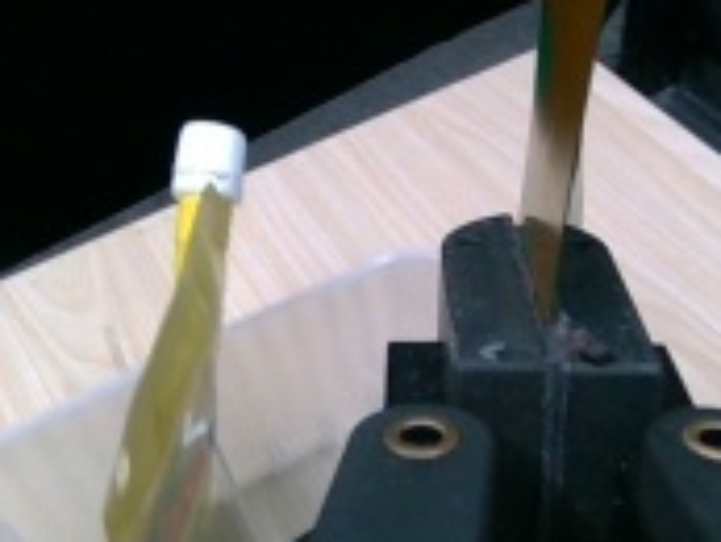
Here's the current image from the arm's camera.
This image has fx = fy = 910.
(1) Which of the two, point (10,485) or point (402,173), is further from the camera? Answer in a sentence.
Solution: Measured from the camera, the farther of point (10,485) and point (402,173) is point (402,173).
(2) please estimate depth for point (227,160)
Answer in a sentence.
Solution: From the look of it, point (227,160) is 10.4 in from the camera.
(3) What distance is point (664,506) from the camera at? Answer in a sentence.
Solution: From the lens, point (664,506) is about 2.7 in away.
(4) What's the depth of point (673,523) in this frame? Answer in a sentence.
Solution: The distance from the camera to point (673,523) is 2.6 in.
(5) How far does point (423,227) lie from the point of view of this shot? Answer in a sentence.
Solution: The distance from the camera to point (423,227) is 19.9 in.
